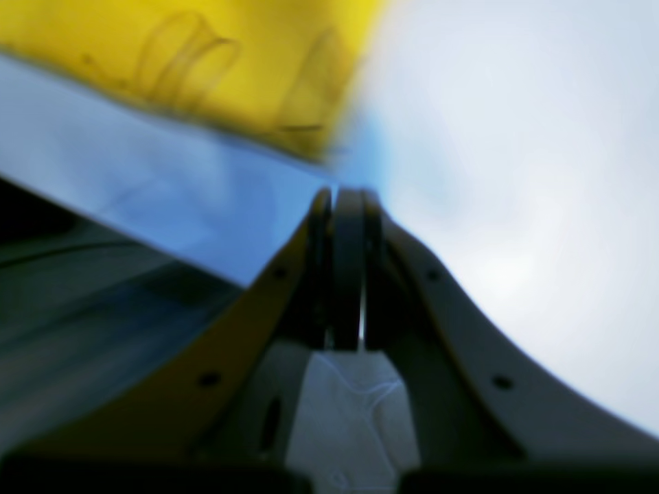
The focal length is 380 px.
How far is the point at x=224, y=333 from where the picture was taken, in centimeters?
6.8 cm.
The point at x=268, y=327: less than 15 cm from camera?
Yep.
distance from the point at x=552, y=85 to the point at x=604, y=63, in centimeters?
2.3 cm.
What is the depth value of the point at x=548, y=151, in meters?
0.168 m.
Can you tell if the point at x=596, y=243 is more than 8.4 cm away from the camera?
Yep.
